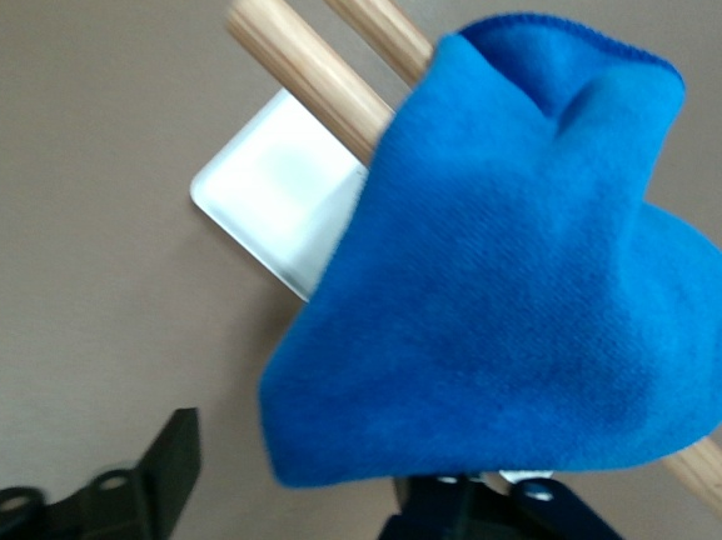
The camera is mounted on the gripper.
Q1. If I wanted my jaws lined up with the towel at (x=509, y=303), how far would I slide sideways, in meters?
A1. right 0.048

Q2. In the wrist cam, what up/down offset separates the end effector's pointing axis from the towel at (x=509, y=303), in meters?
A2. up 0.056

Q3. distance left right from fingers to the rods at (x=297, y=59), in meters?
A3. right 0.004

